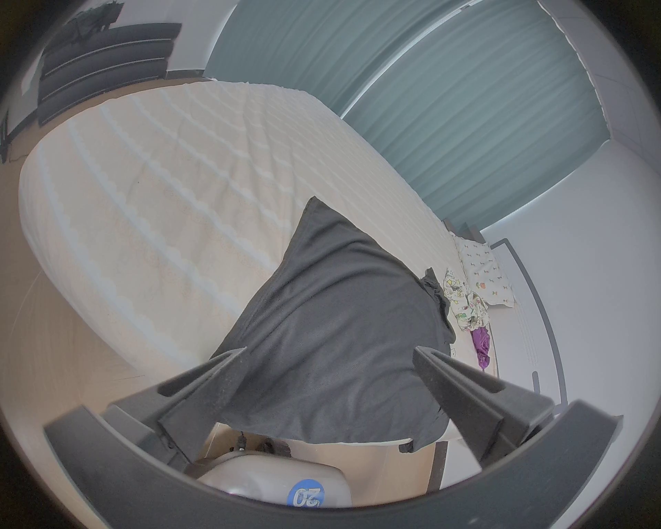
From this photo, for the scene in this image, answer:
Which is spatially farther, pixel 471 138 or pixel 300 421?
pixel 471 138

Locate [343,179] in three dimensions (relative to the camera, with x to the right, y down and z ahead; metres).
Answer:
(0.039, -0.260, 0.511)

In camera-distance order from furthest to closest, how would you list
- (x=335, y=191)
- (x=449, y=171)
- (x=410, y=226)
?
(x=449, y=171), (x=410, y=226), (x=335, y=191)

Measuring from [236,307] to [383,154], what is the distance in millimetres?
1686

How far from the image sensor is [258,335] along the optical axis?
18.4 centimetres

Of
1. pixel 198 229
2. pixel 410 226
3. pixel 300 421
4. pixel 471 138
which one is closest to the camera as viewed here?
pixel 300 421

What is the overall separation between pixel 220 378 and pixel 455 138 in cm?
186.6

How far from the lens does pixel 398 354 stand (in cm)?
30.9

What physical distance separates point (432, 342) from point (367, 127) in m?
1.603

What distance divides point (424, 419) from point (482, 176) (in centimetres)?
191.0

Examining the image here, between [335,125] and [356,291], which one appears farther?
[335,125]

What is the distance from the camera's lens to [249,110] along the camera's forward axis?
0.385m

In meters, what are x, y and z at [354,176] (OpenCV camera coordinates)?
(0.085, -0.309, 0.582)

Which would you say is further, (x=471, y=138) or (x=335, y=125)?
(x=471, y=138)

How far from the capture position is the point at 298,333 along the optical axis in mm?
214

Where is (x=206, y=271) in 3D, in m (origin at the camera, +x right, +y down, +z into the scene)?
(-0.142, 0.007, 0.181)

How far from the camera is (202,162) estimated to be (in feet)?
0.760

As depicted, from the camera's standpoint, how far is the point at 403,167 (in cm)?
142.5

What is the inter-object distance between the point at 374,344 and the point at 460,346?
523mm

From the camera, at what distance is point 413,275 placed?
495 millimetres

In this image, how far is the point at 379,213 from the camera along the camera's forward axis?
0.558 m

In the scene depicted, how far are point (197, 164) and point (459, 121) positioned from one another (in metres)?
1.771

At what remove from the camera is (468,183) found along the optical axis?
1328mm
